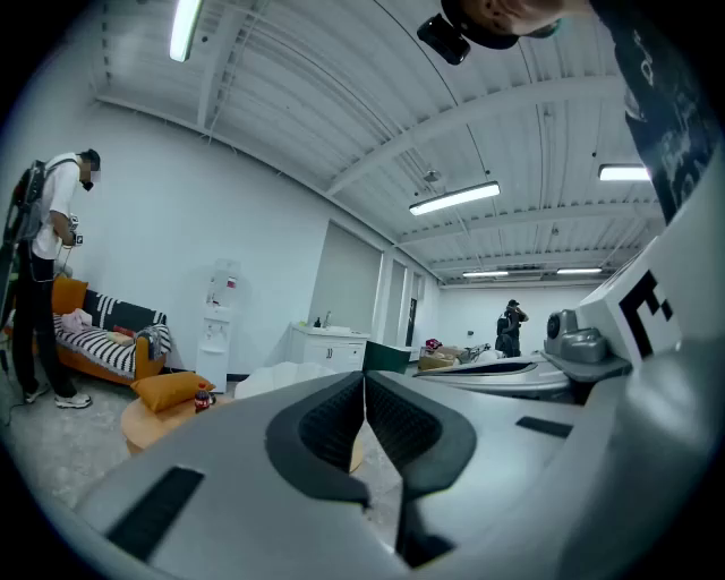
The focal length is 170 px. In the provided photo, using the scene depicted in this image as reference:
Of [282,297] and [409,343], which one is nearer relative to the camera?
[282,297]

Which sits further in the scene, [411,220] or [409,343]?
[409,343]

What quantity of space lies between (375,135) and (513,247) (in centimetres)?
353.5

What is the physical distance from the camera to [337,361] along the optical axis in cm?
202.0

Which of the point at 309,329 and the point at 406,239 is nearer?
the point at 309,329

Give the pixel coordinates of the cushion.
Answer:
[171, 389]

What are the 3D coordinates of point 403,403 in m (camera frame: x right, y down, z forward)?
(0.019, 0.052, 0.069)

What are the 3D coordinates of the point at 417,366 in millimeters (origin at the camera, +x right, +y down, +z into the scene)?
(1385, 1919, 3950)

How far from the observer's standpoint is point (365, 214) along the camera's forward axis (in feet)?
9.256

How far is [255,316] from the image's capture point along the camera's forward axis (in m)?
1.782

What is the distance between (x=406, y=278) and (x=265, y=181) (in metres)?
3.507

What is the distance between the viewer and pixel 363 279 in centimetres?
316.6

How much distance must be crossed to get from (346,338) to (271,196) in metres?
2.064

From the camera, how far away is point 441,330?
461.3 centimetres

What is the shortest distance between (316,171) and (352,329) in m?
2.552

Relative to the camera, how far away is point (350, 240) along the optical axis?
2.970 meters

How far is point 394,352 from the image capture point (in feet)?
8.068

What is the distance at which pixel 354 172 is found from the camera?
1851mm
